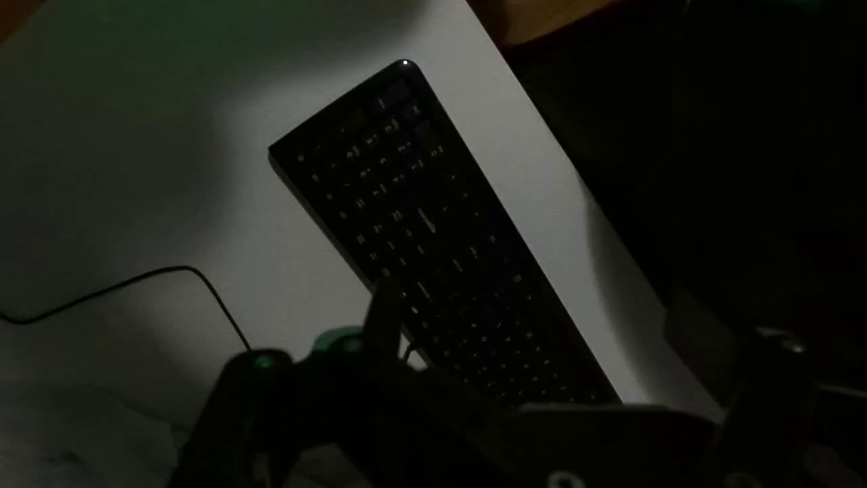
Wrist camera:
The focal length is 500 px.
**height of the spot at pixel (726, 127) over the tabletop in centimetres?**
9.0 cm

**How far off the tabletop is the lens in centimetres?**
42.3 cm

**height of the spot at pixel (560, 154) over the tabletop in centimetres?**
0.0 cm

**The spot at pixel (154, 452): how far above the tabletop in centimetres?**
1.9 cm

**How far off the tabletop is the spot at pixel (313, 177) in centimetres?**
1.7 cm

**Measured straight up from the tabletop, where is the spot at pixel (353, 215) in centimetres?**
1.8 cm

